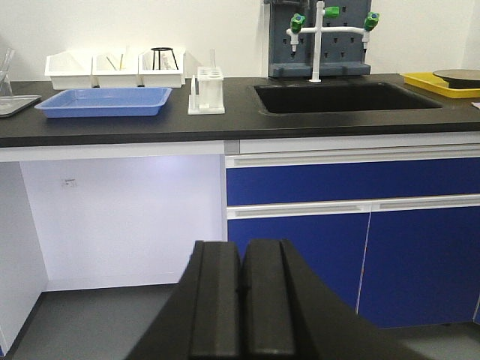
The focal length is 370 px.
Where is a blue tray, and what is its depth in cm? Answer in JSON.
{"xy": [72, 100], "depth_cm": 114.4}
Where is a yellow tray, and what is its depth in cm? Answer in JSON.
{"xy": [425, 80], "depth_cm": 126.4}
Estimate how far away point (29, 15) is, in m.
1.417
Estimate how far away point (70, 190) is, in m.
1.295
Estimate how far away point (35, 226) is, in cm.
133.8
